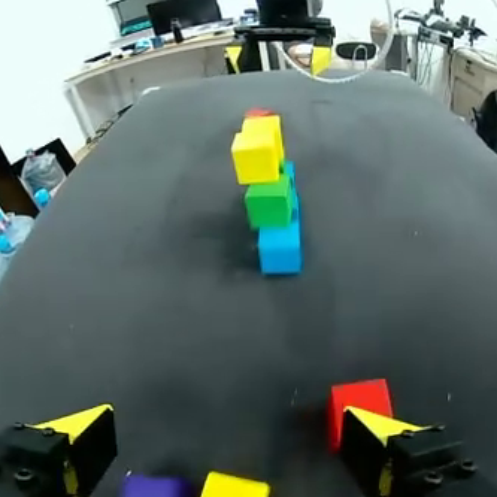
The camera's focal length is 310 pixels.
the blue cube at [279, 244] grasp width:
3 cm
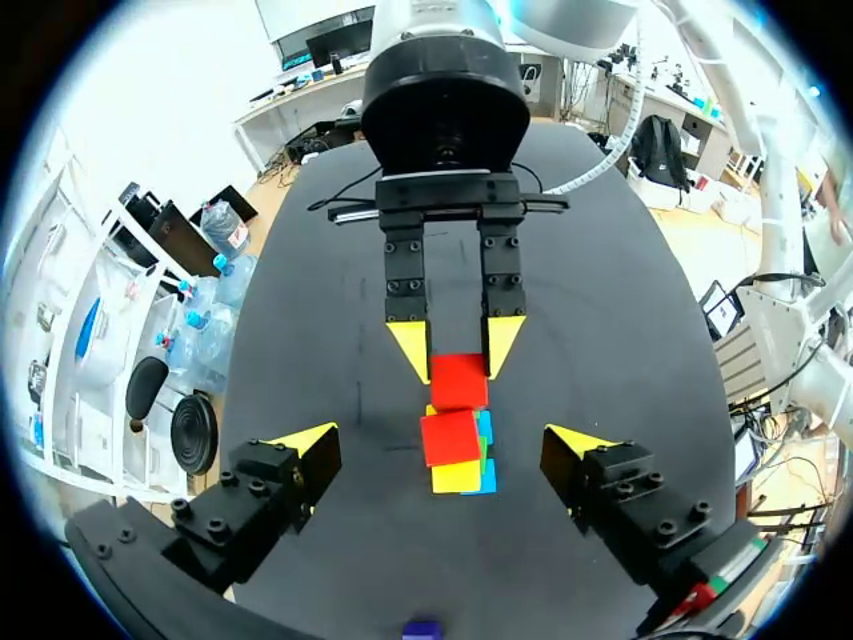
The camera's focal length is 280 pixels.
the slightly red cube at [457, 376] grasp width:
3 cm
